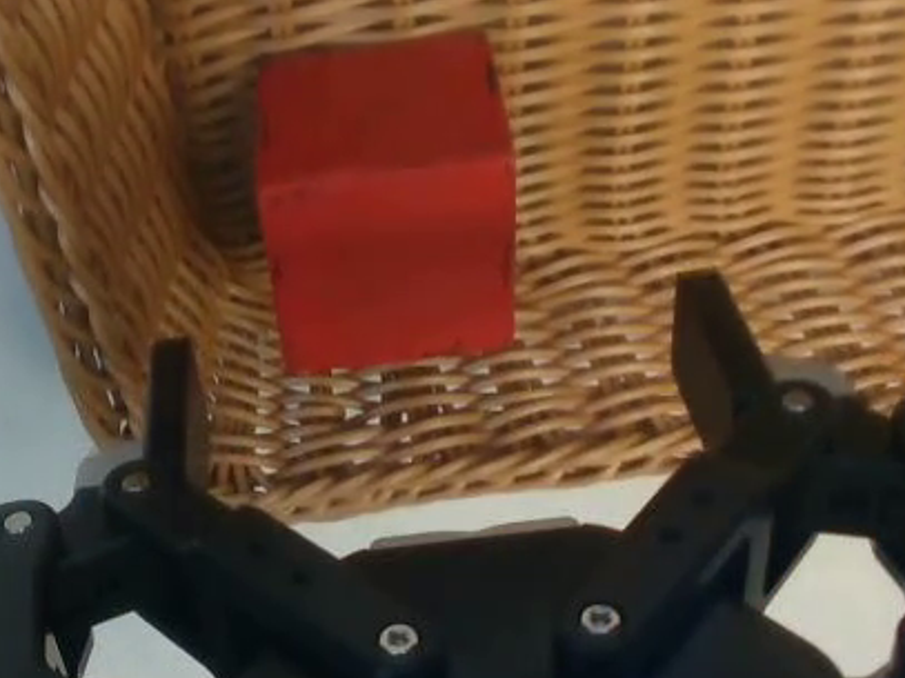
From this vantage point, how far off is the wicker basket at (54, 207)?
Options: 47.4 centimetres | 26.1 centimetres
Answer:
26.1 centimetres
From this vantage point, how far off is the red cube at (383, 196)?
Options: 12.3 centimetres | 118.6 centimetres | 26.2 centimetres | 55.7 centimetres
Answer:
26.2 centimetres
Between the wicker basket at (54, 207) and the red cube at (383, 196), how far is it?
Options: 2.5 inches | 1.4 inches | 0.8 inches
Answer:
2.5 inches
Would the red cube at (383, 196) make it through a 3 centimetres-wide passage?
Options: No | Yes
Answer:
No
